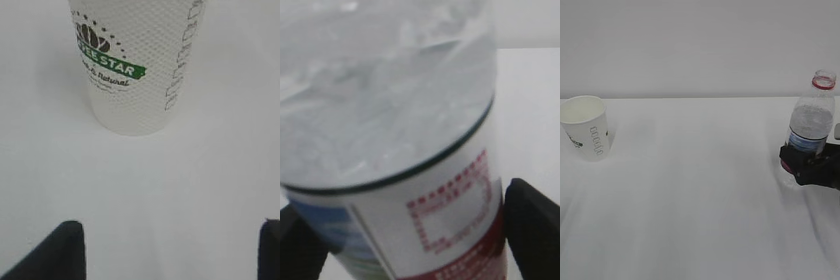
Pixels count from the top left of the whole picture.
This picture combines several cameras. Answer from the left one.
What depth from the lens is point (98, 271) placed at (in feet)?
0.710

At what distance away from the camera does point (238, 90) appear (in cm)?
32.5

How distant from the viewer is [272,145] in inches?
11.23

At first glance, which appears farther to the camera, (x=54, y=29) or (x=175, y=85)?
(x=54, y=29)

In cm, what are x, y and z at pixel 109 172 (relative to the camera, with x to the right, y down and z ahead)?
(-1.9, 2.0, 26.3)

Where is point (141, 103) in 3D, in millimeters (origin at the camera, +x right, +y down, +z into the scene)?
(1, -23, 261)

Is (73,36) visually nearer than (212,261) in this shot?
No

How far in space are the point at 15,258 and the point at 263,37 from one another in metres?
0.281

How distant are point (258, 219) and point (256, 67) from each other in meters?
0.152

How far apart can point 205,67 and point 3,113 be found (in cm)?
15.9

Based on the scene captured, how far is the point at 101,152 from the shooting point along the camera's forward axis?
0.275 m

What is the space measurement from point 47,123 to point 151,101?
0.248 feet

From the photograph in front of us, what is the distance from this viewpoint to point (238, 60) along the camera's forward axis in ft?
1.160

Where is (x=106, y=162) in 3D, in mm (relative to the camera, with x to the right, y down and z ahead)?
(-21, 14, 268)

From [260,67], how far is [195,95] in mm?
70

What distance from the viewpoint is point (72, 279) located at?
0.339ft

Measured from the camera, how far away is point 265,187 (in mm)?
259

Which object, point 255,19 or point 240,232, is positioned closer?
point 240,232

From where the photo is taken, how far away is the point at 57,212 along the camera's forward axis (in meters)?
0.241

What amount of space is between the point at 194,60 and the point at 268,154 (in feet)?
0.368

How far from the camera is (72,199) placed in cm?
24.8
